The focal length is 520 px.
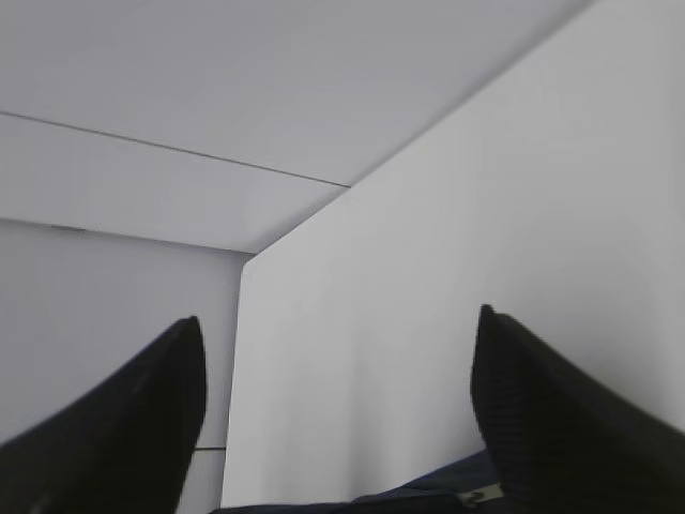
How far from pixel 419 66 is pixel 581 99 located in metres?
0.108

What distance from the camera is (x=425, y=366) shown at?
0.375m

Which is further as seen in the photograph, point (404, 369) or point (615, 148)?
point (404, 369)

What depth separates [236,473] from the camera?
0.710 meters

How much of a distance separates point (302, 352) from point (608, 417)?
20.28 inches

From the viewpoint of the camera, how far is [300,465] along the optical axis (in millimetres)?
537

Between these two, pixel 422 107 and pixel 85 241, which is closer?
pixel 422 107

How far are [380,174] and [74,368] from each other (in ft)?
1.697

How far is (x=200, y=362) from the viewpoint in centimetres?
11.5

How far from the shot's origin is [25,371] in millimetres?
680

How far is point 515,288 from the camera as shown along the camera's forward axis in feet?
1.013

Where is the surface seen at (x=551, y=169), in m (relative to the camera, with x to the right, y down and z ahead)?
(0.116, -0.038, 0.297)

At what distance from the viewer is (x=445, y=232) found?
1.237 ft

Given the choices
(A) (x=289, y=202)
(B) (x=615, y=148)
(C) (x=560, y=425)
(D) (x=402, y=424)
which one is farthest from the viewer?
(A) (x=289, y=202)

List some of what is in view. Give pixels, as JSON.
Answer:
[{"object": "bag", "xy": [428, 494]}]

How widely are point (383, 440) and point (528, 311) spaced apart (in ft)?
0.581

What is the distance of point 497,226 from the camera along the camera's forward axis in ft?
1.084

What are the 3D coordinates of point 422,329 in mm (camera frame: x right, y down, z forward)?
(57, 67, 385)
